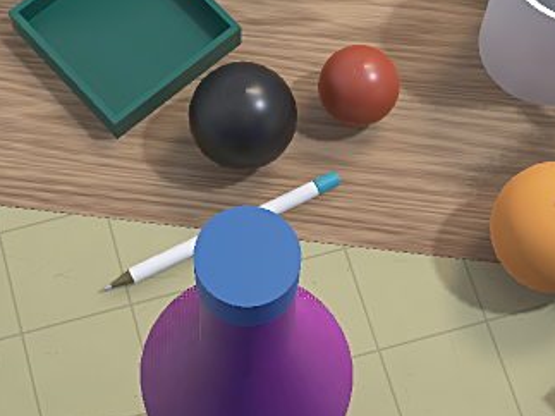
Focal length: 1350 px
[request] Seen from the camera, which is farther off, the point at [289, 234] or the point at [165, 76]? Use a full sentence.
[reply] Given the point at [289, 234] and the point at [165, 76], the farther one from the lens is the point at [165, 76].
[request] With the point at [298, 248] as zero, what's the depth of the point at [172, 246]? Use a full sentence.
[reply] The camera's distance to the point at [172, 246] is greater than its distance to the point at [298, 248] by 0.322m.
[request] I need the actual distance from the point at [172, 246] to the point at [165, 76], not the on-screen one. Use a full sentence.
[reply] The actual distance between the point at [172, 246] and the point at [165, 76] is close to 0.098m.
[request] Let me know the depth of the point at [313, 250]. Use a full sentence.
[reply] The distance from the camera to the point at [313, 250] is 0.699m.
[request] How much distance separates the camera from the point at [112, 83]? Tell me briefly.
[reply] From the lens, the point at [112, 83] is about 0.730m away.
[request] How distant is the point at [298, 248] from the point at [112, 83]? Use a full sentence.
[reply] Going straight from the point at [112, 83] to the point at [298, 248] covers 0.376m.
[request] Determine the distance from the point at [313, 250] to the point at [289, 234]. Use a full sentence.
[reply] The distance separating the point at [313, 250] and the point at [289, 234] is roughly 0.322m.
